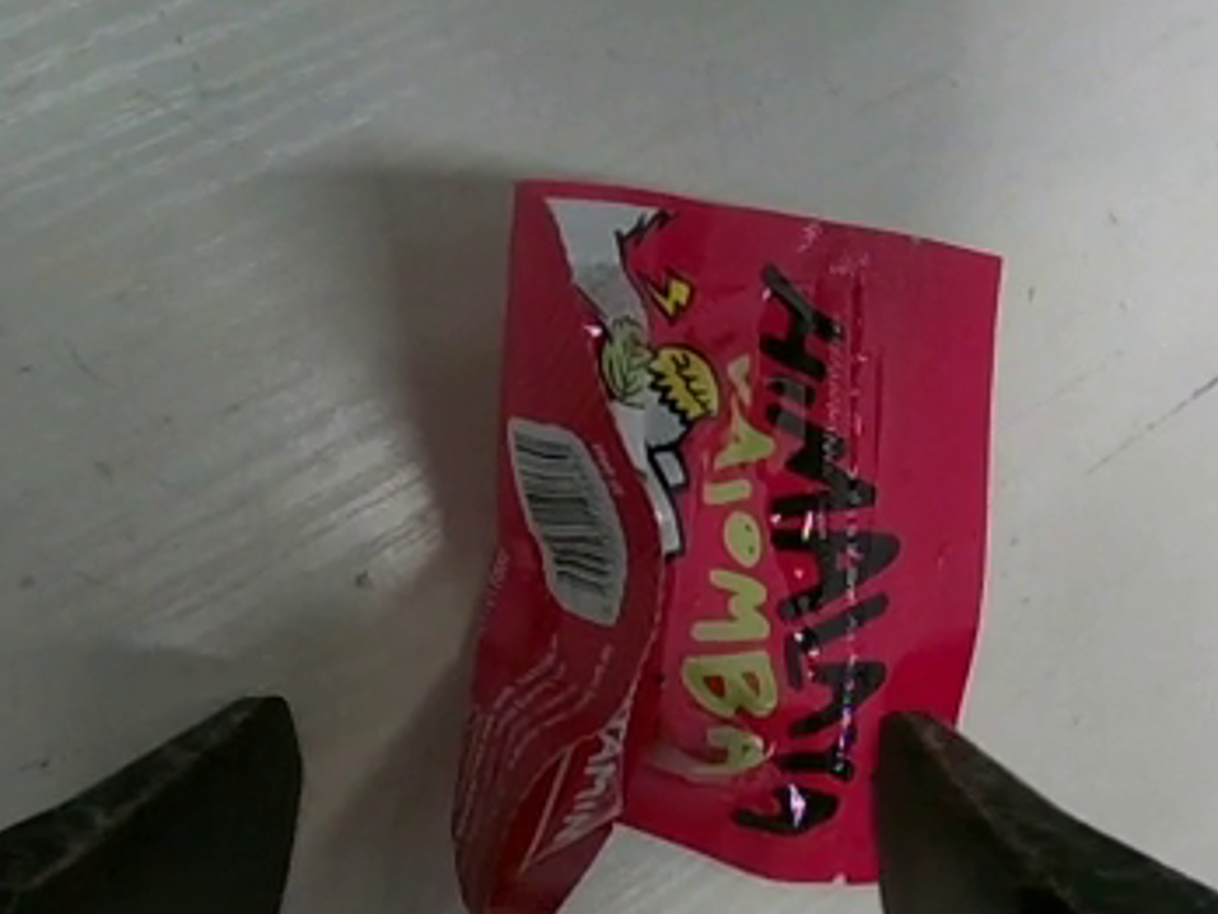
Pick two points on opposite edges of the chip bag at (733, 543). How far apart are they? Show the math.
True span ≈ 8.1 cm
Opposite edges: (702, 854), (766, 216)
Span in the image = sqrt((766 - 702)^2 + (854 - 216)^2) = 641 px
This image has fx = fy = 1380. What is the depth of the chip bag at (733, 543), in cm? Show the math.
Distance = focal length * true span / span in the image = 1380 * 8.1 / 641 = 17.4 cm
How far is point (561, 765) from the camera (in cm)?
13.9
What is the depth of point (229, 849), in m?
0.126
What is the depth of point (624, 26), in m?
0.160
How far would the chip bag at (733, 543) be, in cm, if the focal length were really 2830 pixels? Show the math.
Distance = focal length * true span / span in the image = 2830 * 8.1 / 641 = 35.8 cm
